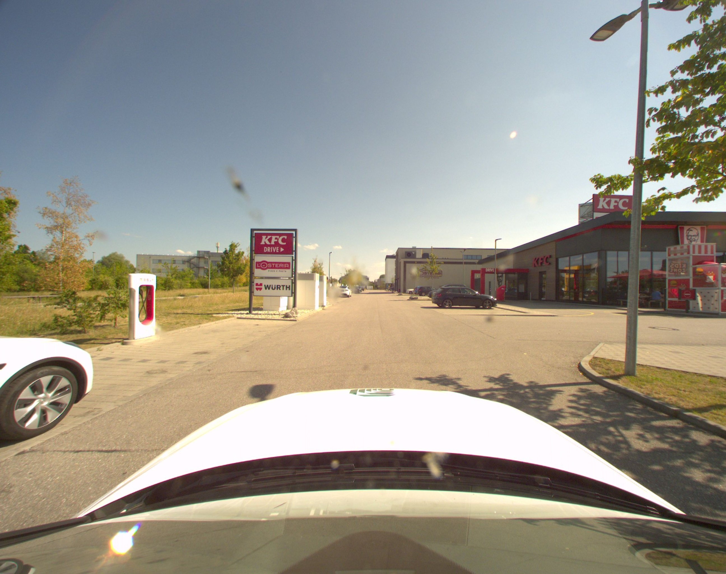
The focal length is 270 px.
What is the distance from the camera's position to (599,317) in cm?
1285

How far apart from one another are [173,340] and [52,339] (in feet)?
16.3

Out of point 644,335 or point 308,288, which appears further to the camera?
point 308,288

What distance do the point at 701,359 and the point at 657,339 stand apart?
2.56m

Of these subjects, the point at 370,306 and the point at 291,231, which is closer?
the point at 291,231

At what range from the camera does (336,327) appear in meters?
10.3

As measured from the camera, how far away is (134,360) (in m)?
5.62

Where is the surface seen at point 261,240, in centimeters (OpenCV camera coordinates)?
(-544, -224, 1386)

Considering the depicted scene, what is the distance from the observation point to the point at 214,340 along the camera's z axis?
7.78m

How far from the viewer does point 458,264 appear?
54.0m

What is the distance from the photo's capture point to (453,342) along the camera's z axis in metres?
7.27

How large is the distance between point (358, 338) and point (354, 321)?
12.5 feet

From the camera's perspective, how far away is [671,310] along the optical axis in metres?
15.5

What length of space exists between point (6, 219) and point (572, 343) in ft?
57.8

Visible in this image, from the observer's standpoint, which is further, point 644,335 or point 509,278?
point 509,278

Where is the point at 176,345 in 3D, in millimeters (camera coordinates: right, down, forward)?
(-4941, 1548, 7023)

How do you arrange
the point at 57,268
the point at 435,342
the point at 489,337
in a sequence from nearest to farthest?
the point at 435,342
the point at 489,337
the point at 57,268

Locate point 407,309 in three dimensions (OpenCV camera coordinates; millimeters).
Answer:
(2497, 1481, 17153)

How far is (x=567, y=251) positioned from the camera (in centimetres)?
2386

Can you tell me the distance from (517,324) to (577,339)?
2741mm

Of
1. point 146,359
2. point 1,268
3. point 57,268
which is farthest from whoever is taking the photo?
point 57,268

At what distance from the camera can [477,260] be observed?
53.9 metres

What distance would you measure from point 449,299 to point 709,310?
12768mm
